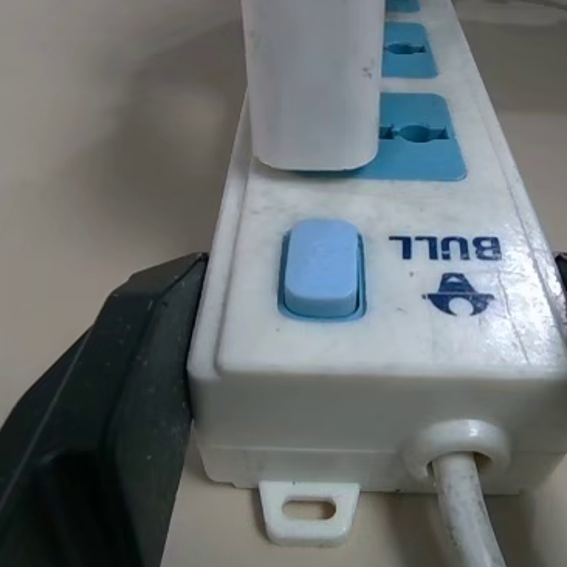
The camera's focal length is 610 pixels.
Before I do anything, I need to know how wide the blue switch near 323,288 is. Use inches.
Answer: The blue switch near 323,288 is roughly 0.5 inches across.
